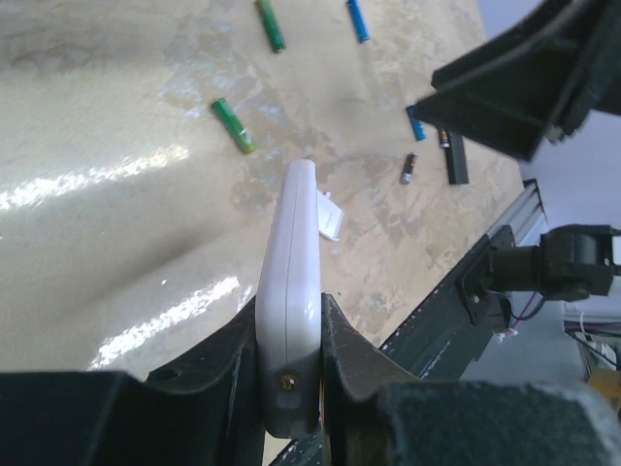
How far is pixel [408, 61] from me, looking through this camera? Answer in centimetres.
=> 46.3 cm or so.
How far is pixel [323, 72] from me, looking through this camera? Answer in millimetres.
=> Estimated at 355 mm.
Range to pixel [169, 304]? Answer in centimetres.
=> Somewhere near 23.7 cm.
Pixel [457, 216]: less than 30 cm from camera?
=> nope
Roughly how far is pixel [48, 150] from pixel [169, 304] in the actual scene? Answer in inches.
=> Somewhere around 4.3 in.
